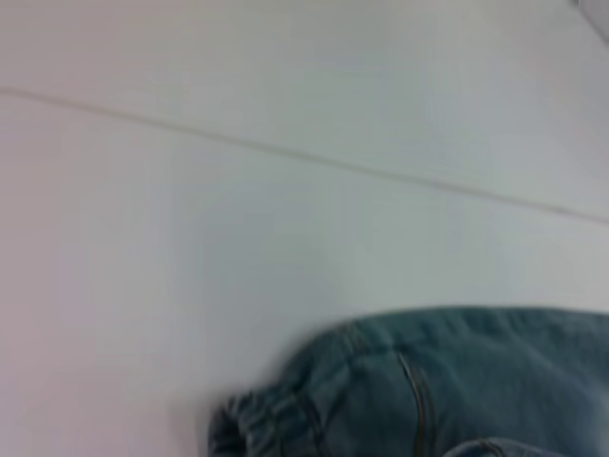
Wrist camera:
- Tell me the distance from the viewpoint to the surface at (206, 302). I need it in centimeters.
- 26.9 cm
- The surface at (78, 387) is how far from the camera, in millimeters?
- 223 mm
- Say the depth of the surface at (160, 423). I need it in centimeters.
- 23.1 cm
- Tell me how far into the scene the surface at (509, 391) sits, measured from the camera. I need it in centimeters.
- 32.4 cm
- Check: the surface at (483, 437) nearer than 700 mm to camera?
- yep
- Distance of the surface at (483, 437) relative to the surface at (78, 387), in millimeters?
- 195 mm
